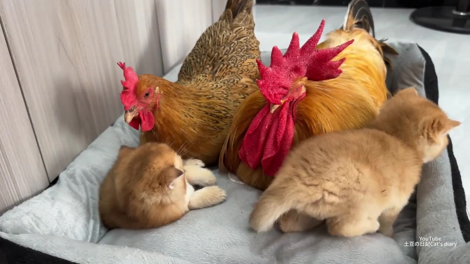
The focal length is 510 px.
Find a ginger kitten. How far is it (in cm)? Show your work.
Position in the image: (357, 172)
Edge pixels: (255, 230), (448, 118)
Apparent size = sqrt((448 - 255)^2 + (230 - 118)^2) = 223 px
True size: about 25.0 cm
Distance = focal length * true size / apparent size = 510 * 25.0 / 223 = 57.2 cm
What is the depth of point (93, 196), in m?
0.683
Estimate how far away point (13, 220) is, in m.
0.595
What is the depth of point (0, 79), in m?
0.602
